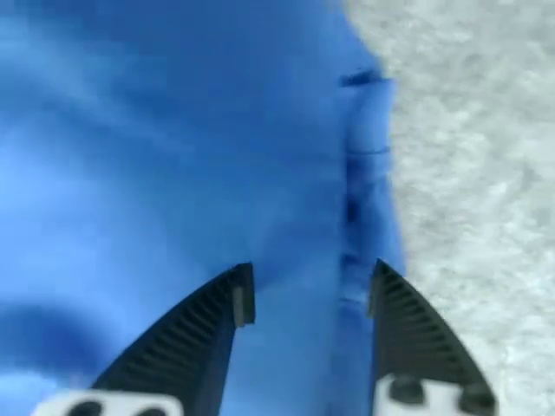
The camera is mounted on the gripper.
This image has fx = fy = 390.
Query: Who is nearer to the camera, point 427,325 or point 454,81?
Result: Point 427,325 is nearer.
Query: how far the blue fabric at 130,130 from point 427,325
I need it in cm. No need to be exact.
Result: Around 10 centimetres.
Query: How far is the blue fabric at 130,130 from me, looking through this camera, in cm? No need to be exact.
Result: The depth is 12 centimetres.
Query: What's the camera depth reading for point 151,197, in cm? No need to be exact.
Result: 12 centimetres.
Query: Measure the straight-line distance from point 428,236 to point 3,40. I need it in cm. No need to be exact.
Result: That's roughly 15 centimetres.
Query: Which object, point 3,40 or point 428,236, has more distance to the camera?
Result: Point 428,236, it's more distant.
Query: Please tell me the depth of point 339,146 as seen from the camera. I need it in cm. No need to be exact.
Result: That's 12 centimetres.
